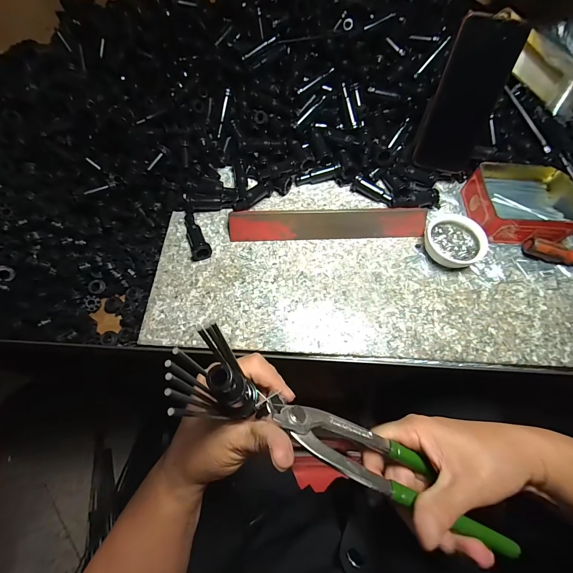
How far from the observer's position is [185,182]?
0.410 meters

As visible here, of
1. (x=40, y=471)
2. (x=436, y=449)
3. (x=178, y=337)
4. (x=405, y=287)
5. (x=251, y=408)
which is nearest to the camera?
(x=251, y=408)

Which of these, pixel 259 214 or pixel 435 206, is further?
pixel 435 206

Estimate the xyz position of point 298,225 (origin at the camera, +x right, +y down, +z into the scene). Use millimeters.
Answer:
(16, -80, 396)

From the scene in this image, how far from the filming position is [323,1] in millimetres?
459

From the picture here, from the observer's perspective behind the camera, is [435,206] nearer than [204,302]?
No

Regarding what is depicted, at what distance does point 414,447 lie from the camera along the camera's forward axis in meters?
0.226

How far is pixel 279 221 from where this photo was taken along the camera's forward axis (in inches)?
15.47

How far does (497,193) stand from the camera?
42.8 centimetres

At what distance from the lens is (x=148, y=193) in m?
0.404

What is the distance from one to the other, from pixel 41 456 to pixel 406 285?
1.258m

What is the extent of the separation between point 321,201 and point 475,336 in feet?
0.860

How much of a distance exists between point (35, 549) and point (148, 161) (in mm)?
1209

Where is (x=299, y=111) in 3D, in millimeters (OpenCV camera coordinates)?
(19, -257, 442)

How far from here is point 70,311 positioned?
0.356 meters

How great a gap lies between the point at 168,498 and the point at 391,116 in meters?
0.558

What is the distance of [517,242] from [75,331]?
0.568 metres

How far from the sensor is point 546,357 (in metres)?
0.343

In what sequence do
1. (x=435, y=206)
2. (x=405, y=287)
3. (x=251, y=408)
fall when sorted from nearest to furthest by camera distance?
(x=251, y=408) < (x=405, y=287) < (x=435, y=206)

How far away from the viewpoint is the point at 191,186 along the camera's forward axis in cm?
41.8

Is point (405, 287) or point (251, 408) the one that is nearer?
point (251, 408)

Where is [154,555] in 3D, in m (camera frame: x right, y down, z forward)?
(-0.095, 0.194, 0.217)

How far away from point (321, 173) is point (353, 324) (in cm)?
22.7
